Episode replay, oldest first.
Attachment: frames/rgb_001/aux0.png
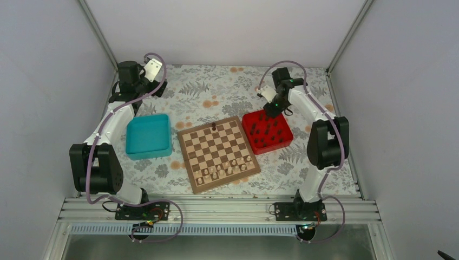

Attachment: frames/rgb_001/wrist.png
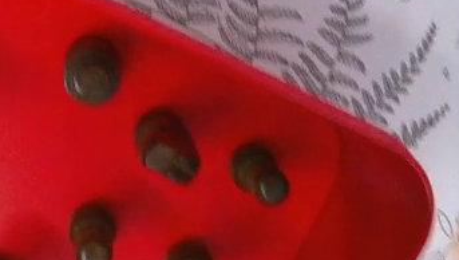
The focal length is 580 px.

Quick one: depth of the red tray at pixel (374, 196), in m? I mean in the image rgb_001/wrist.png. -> 0.172 m.
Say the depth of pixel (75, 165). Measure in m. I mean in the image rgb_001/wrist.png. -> 0.179 m.
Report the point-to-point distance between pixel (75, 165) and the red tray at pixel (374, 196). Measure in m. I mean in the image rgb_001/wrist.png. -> 0.090 m.
